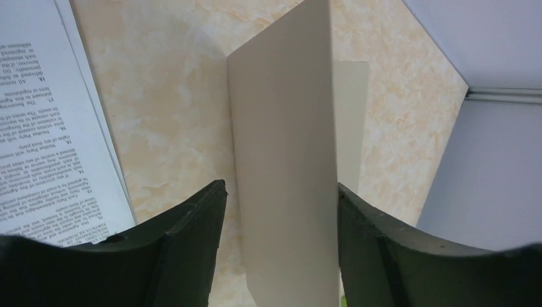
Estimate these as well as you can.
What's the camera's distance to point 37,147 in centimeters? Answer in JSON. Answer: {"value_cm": 23.6}
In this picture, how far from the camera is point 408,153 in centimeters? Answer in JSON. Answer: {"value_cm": 59.9}
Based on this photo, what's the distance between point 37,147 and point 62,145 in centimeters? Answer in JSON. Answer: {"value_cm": 1.8}
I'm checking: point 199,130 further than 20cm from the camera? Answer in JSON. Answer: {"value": true}
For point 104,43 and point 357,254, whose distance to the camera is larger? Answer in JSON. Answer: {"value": "point 104,43"}
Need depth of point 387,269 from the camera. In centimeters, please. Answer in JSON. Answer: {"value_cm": 7.3}
